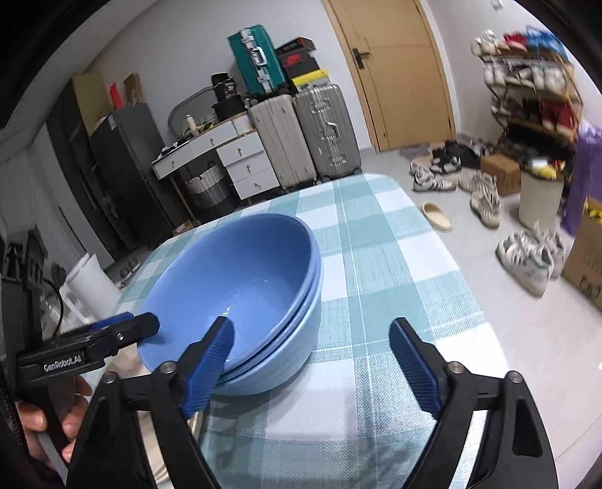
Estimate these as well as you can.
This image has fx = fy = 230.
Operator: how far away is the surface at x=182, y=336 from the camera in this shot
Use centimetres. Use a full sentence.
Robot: From where the picture was taken, the surface at x=182, y=336 is about 20.1 centimetres away.
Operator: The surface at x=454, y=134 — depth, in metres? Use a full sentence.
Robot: In this image, the depth of the surface at x=454, y=134 is roughly 2.118 metres.
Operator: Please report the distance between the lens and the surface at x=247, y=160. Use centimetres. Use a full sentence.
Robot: The surface at x=247, y=160 appears at a camera distance of 175.2 centimetres.
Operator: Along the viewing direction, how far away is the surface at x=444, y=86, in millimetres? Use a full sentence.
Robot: The range from the camera to the surface at x=444, y=86 is 1766 millimetres.
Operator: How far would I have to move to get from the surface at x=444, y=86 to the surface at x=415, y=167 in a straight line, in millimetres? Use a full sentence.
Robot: The segment joining the surface at x=444, y=86 and the surface at x=415, y=167 has a length of 1552 millimetres.
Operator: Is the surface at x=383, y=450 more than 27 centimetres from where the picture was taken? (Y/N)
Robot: N
